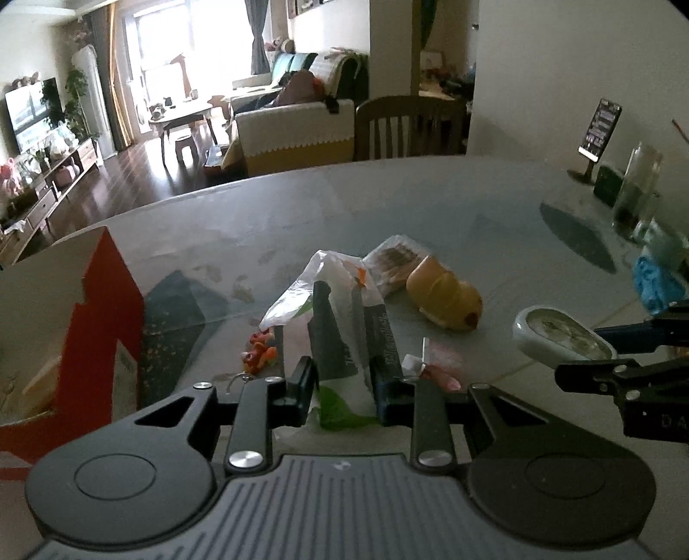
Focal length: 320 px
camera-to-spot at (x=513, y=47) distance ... 0.670 metres
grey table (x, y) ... (x=388, y=207)
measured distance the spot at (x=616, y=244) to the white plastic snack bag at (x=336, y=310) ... 0.532 metres
